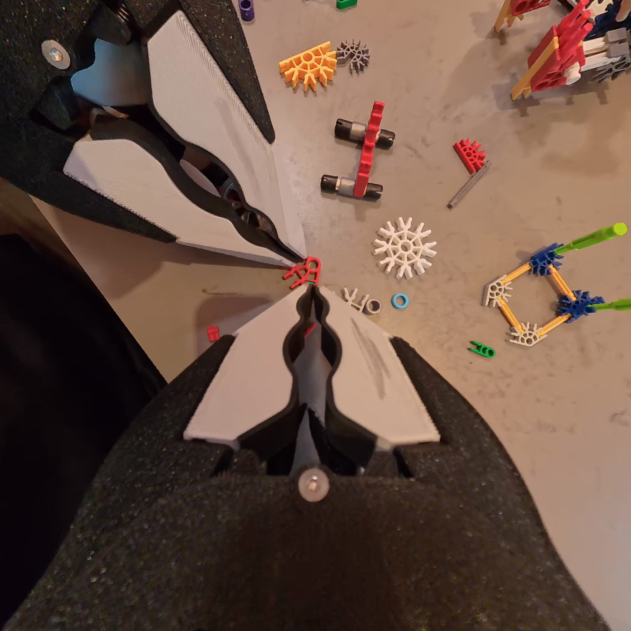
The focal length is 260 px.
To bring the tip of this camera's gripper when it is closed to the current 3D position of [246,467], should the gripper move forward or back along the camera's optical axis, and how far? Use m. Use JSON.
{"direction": "back", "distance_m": 0.095}

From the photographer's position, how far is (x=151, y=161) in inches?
3.76

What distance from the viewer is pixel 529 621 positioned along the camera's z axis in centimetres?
3.7

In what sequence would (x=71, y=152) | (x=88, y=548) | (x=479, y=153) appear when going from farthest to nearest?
(x=479, y=153)
(x=71, y=152)
(x=88, y=548)

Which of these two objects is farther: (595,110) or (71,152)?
(595,110)

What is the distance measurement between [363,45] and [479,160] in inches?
4.33

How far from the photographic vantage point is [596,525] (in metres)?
0.153

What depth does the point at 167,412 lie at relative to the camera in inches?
2.73

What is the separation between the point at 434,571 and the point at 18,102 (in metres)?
0.146

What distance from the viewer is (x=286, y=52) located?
0.593 ft

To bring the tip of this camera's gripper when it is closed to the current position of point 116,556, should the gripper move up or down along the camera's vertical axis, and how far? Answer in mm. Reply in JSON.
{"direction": "down", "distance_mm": 53}

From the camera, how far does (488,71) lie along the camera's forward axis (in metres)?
0.183

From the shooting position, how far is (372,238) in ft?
0.554

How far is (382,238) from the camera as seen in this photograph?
0.169 m

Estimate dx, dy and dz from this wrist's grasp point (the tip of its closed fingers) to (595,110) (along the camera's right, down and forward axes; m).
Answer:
(0.192, -0.126, 0.030)

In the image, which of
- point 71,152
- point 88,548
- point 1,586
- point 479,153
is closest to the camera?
point 88,548

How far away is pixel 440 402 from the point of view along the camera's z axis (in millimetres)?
73

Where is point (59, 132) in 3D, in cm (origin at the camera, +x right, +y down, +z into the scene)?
(-8.1, -5.8, 8.4)

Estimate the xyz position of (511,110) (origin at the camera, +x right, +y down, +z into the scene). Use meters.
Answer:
(0.134, -0.140, 0.181)

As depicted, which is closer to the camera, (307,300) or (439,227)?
(307,300)

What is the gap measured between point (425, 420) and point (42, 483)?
0.198 m

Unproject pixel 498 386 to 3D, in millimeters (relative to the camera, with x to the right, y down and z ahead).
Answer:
(111, 43, 161)

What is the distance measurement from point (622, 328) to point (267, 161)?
9.10 inches

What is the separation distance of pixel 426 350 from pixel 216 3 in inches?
6.68

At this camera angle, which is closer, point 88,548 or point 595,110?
point 88,548

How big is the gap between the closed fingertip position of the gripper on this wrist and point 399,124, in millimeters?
129

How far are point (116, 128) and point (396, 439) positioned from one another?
13.1cm
